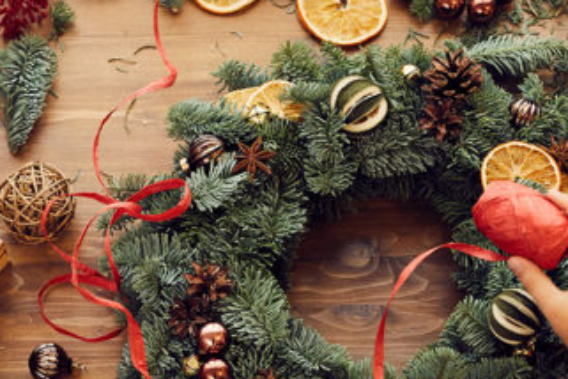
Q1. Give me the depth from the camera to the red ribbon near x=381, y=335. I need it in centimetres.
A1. Approximately 82.0 centimetres

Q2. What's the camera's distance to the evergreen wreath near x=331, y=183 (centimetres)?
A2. Approximately 84.7 centimetres

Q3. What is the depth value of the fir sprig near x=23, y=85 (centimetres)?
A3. Approximately 91.9 centimetres

